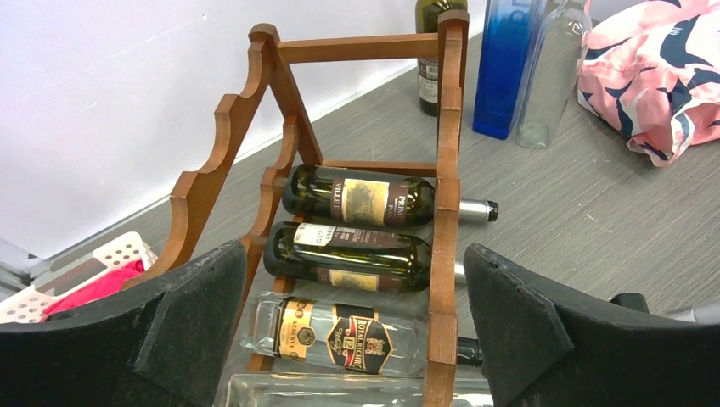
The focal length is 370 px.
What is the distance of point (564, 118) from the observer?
60.7 cm

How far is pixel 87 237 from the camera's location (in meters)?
0.628

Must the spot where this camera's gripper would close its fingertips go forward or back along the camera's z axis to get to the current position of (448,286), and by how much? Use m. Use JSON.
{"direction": "forward", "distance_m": 0.083}

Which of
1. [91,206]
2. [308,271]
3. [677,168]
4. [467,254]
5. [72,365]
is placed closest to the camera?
[72,365]

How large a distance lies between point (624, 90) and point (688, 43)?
0.297ft

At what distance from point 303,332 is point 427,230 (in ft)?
0.711

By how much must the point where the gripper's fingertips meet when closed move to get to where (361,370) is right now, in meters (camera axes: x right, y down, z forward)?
(0.004, 0.151, 0.227)

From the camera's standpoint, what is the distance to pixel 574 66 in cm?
46.4

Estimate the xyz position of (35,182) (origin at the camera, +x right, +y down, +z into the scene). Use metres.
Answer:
(-0.480, -0.035, 0.536)

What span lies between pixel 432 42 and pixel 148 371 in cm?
37.6

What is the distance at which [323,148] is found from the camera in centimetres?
65.1

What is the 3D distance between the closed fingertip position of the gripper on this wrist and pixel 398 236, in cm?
30.5

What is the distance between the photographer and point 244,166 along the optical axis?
659 mm

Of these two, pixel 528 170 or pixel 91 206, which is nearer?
pixel 528 170

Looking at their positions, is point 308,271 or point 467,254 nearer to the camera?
point 467,254

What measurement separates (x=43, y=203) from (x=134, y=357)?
2.156 feet

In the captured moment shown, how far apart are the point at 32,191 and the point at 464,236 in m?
0.640

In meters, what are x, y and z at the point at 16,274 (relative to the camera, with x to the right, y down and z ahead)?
(-0.563, 0.112, 0.595)

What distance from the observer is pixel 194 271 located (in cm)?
10.7

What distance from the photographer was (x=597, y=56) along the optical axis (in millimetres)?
590

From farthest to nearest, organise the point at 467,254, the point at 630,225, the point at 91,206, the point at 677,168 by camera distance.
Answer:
the point at 91,206
the point at 677,168
the point at 630,225
the point at 467,254

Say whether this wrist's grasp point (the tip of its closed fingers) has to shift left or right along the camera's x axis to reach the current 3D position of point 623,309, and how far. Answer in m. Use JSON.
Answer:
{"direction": "right", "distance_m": 0.059}

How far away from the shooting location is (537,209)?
0.518m

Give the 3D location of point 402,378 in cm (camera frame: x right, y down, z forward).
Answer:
(4.5, 17.8, 37.7)

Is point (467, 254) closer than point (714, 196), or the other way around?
point (467, 254)

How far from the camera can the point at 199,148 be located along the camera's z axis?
2.099ft

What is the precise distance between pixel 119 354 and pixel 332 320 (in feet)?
1.082
